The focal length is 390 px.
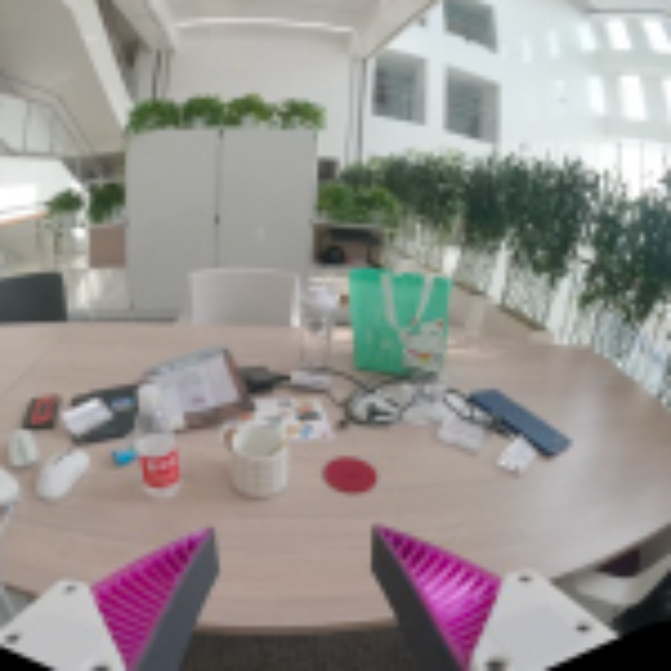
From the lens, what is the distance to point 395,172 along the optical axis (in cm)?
478.5

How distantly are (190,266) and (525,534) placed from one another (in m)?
3.042

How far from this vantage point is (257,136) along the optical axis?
9.102ft

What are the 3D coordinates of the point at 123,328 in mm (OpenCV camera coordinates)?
(-675, -37, 1123)

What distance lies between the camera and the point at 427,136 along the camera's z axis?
585.5 centimetres

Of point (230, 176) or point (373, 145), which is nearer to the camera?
point (230, 176)

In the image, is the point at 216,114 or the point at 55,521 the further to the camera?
the point at 216,114

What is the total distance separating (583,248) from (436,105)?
4.448 metres

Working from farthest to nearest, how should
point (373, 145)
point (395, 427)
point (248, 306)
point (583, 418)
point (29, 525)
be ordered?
point (373, 145)
point (248, 306)
point (583, 418)
point (395, 427)
point (29, 525)

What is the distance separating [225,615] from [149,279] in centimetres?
308.6

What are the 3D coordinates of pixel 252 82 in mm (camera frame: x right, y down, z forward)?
(-1243, -4274, 5385)

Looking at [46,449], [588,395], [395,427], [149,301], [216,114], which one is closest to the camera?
[46,449]

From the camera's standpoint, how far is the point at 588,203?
2.426 meters

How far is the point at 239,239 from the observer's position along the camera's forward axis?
9.962 feet

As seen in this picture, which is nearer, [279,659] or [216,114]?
[279,659]

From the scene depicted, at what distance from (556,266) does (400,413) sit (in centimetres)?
277.3

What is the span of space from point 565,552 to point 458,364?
71.8 centimetres

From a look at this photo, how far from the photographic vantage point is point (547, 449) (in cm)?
72.6

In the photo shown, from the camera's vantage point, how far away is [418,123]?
5.823 metres

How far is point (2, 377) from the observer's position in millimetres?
731

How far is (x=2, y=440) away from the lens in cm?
52.4

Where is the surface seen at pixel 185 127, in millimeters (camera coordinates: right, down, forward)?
(-1158, -1738, 2684)

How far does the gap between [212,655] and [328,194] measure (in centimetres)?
321.7
